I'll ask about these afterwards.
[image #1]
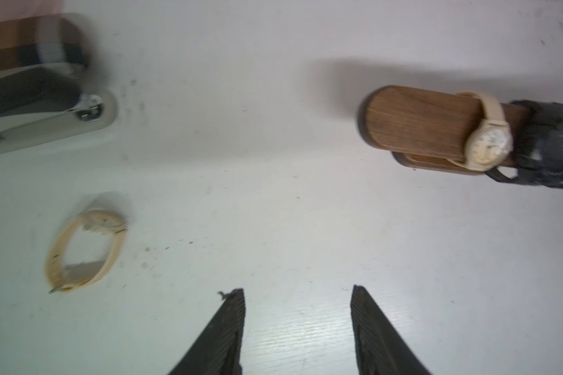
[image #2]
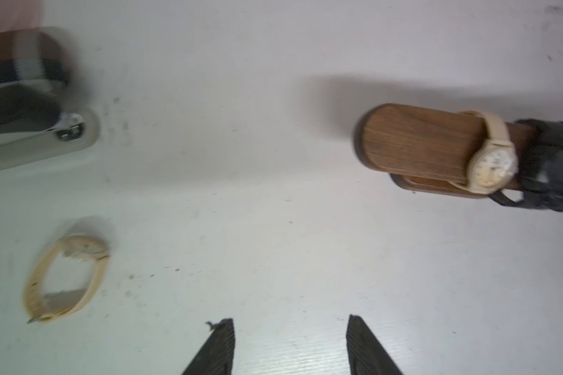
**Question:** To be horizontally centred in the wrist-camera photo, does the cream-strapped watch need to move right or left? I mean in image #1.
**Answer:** left

